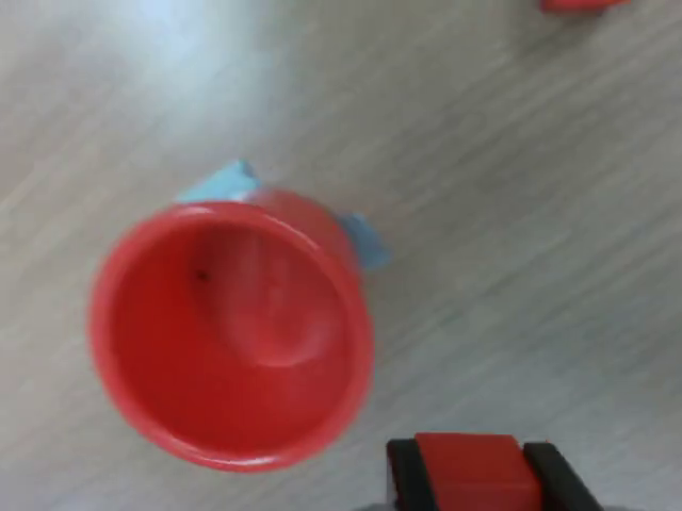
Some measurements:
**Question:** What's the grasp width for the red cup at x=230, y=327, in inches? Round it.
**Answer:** ~4 inches

